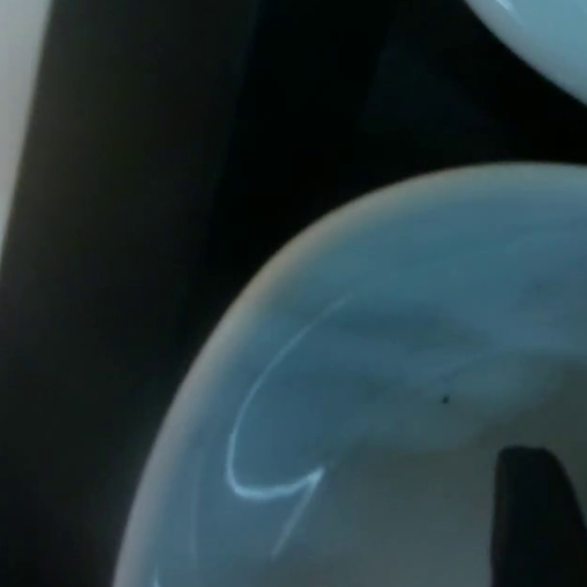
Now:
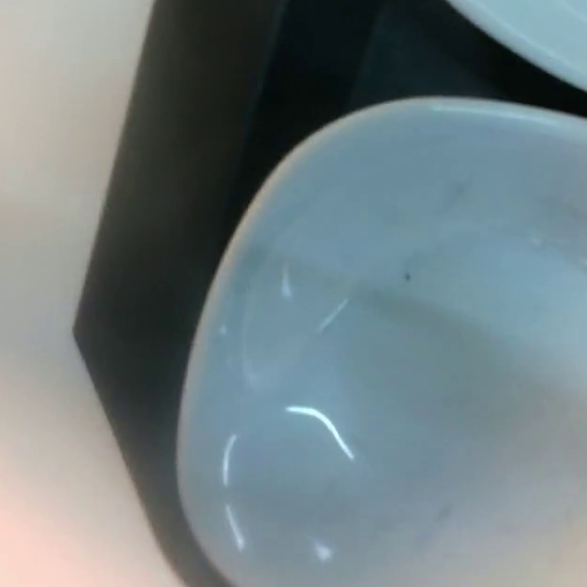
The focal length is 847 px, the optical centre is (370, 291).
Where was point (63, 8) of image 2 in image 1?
out of view
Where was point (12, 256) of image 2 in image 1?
out of view
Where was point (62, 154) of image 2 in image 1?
out of view
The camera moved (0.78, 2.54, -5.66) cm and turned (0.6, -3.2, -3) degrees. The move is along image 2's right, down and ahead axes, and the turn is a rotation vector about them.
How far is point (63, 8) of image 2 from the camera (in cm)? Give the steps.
Match in image 1: out of view, so can't triangulate
Estimated depth ~ 19.6 cm
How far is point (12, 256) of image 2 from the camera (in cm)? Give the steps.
Match in image 1: out of view, so can't triangulate
Estimated depth ~ 21.9 cm
